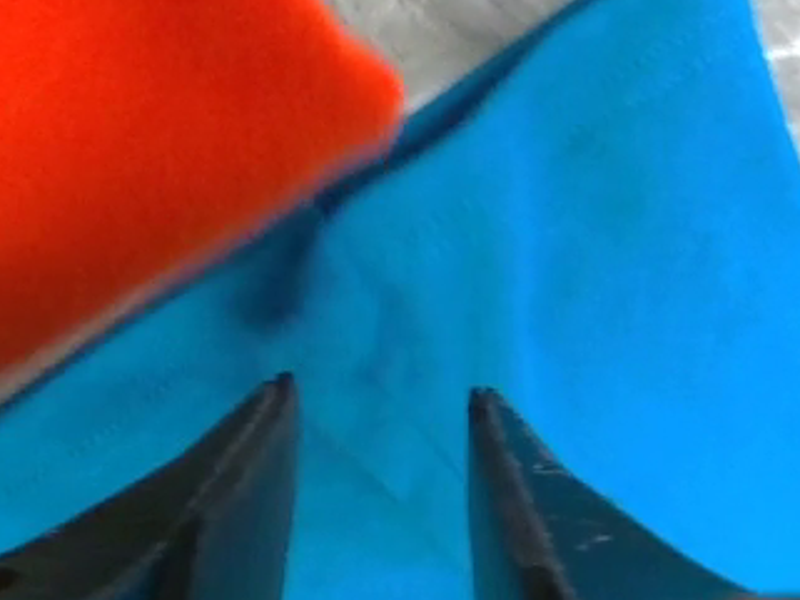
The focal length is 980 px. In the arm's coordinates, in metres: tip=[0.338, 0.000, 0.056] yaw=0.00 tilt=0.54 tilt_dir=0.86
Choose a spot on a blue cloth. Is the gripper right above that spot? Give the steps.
Blue cloth: at (586, 235)
Where the gripper would land: (303, 275)
Offset right in the image: about 0.059 m
Offset up in the image: about 0.001 m
Image right, in the arm's axes = (cos(yaw), sin(yaw)) = (cos(0.00), sin(0.00)) = (1.000, 0.000)
Image up, in the arm's axes = (-sin(yaw), cos(yaw)) = (0.000, 1.000)
Move = offset right * image right + offset up * image up = 0.059 * (1.000, 0.000) + 0.001 * (0.000, 1.000) = (0.059, 0.001) m
Goal = tip + move = (0.338, 0.000) + (0.059, 0.001) = (0.397, 0.001) m
Length of the move = sqrt(0.059^2 + 0.001^2) = 0.059 m
Lined up (within 0.02 m)? 0.059 >= 0.02, so no
